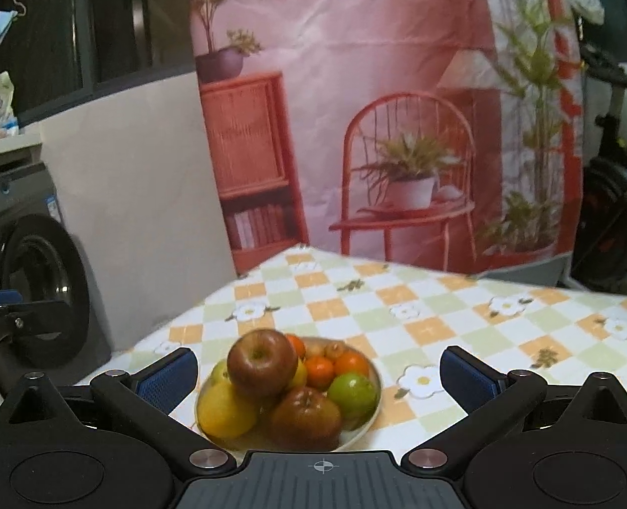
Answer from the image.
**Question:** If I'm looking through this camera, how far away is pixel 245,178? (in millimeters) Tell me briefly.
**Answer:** Looks like 923 millimetres.

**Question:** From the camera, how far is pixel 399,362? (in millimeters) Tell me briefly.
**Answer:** Estimated at 417 millimetres.

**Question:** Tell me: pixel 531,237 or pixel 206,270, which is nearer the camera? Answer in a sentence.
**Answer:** Pretty sure it's pixel 531,237.

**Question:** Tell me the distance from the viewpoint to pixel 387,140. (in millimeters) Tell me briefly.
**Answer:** About 951 millimetres from the camera.

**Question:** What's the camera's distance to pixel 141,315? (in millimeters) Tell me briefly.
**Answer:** Estimated at 1333 millimetres.

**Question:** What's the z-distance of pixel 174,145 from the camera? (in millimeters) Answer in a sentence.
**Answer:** Its depth is about 1138 millimetres.

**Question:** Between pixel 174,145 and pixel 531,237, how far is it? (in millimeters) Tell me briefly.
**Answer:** Approximately 1247 millimetres.

